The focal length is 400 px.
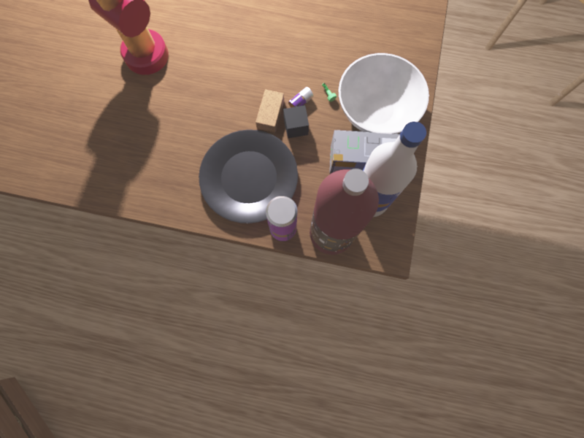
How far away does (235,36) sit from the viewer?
90.2 cm

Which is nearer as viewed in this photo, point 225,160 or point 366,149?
point 366,149

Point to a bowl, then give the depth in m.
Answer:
(382, 93), 0.862 m

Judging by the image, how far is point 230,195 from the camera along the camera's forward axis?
80.8 centimetres

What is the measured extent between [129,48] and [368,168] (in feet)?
1.848

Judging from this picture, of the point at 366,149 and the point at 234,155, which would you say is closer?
the point at 366,149

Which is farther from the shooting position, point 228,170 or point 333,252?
point 228,170

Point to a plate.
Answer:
(247, 174)

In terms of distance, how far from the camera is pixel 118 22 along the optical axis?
0.718 metres

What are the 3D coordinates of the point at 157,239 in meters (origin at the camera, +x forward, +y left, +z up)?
(1.639, 0.551, -0.082)

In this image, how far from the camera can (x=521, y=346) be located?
1.540 m

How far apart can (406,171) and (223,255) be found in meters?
1.141

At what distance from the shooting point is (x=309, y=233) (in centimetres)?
78.6

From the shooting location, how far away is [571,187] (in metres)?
1.694

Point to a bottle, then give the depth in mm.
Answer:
(342, 210), 533 mm

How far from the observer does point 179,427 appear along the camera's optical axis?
1470 millimetres

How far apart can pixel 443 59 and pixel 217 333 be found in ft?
5.124

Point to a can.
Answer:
(282,217)

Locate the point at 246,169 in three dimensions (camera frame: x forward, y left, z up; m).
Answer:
(0.821, 0.094, 0.101)

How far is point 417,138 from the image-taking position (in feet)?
1.693

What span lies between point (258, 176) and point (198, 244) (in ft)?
2.933
